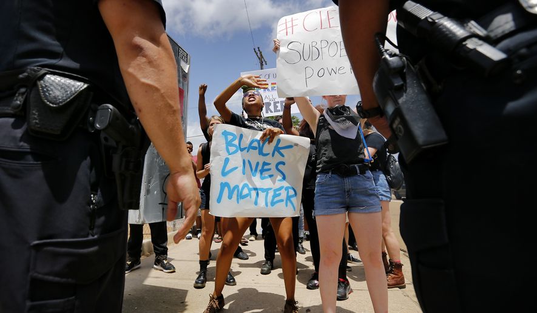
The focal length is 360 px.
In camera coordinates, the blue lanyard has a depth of 6.2 ft.
